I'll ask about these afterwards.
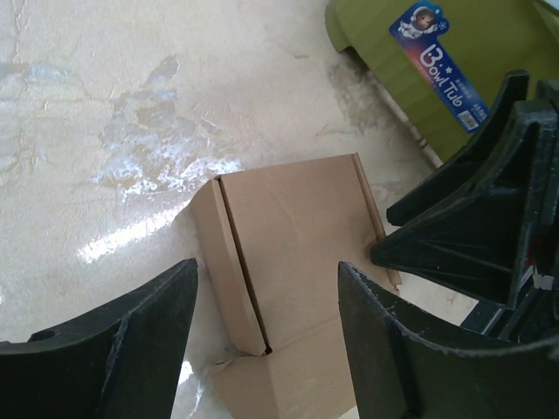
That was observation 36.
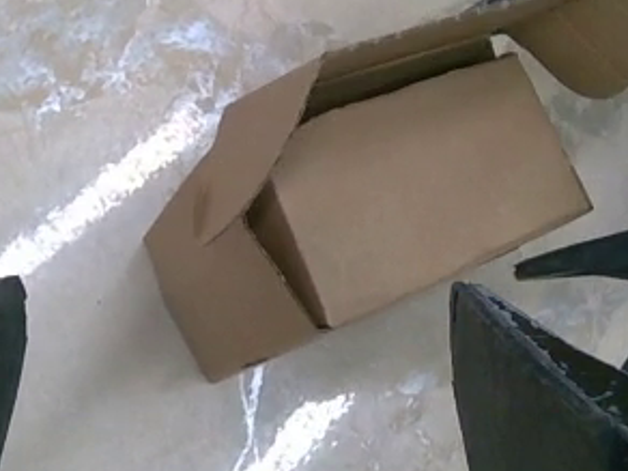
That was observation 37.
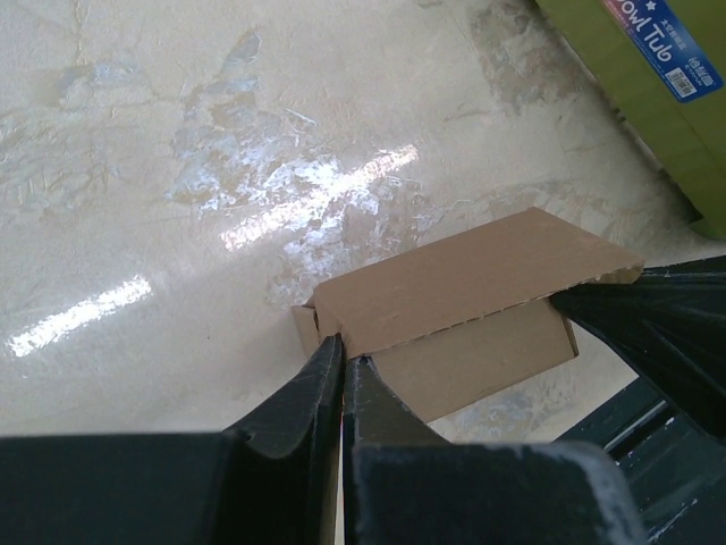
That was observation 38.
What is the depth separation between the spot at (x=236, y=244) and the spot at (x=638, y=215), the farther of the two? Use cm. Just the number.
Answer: 7.2
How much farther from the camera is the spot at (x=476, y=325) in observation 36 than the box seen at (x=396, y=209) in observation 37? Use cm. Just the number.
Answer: 11.3
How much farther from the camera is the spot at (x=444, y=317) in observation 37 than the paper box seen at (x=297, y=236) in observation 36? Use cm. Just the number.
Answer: 15.4
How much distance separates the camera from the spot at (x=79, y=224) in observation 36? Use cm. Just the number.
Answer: 20.7
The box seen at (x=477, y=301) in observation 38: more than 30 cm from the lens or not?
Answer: No
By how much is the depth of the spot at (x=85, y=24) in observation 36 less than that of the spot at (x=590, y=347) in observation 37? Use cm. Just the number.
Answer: 15.2
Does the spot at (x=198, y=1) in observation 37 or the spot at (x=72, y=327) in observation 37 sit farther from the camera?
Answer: spot at (x=198, y=1) in observation 37
